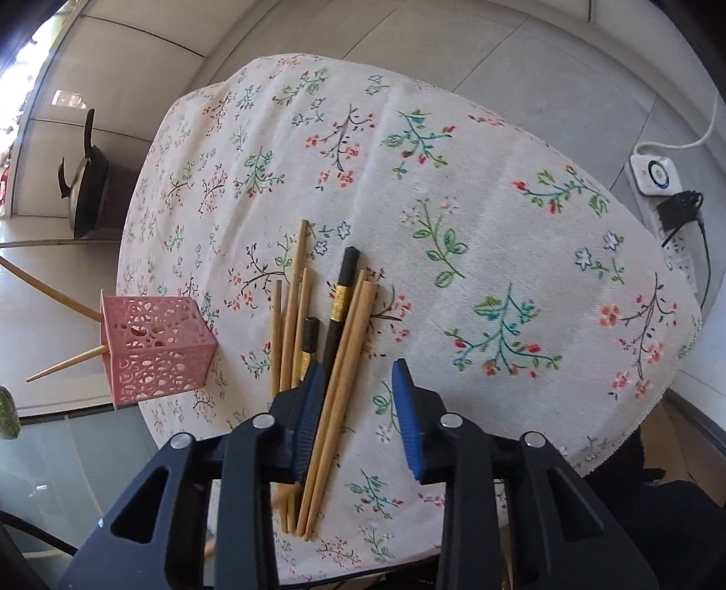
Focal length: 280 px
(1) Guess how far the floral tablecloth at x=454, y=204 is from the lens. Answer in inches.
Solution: 5 in
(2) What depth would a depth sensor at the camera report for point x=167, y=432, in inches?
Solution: 13 in
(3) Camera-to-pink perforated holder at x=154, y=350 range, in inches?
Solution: 7 in
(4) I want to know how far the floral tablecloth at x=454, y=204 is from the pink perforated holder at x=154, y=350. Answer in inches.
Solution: 9 in
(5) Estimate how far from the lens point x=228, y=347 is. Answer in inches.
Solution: 9 in
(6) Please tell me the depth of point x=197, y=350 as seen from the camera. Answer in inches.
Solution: 8 in
